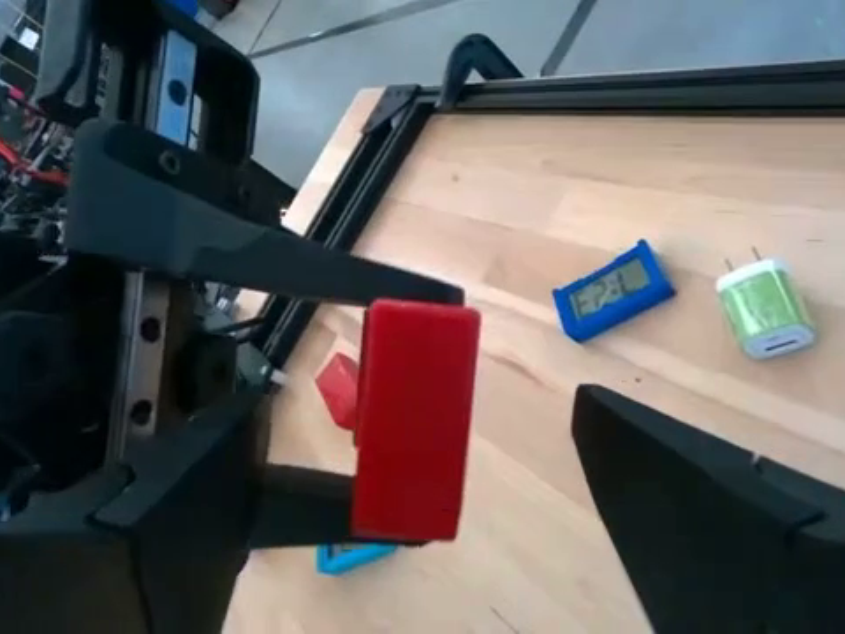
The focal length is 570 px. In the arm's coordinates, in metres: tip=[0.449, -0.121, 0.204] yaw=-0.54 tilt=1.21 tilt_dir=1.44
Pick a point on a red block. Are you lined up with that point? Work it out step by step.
Red block: at (412, 420)
Going straight down, the gripper lands at: (792, 593)
Offset right in the picture ≈ 0.013 m (measured in the arm's xy plane; from this camera angle, the point appears left of the landing spot)
Offset up in the picture ≈ -0.013 m (measured in the arm's xy plane; from this camera angle, the point appears above the landing spot)
Picture right, in the arm's axes = (cos(yaw), sin(yaw)) = (cos(-0.54), sin(-0.54)) = (0.858, -0.514)
Picture up, in the arm's axes = (-sin(yaw), cos(yaw)) = (0.514, 0.858)
Move = offset right × picture right + offset up × picture up = 0.013 × (0.858, -0.514) + (-0.013) × (0.514, 0.858) = (0.004, -0.018) m
Target = tip + move = (0.449, -0.121) + (0.004, -0.018) = (0.453, -0.139) m
Length of the move = √(0.004² + (-0.018)²) = 0.018 m
Lined up (within 0.02 m)? 0.018 < 0.02, so yes
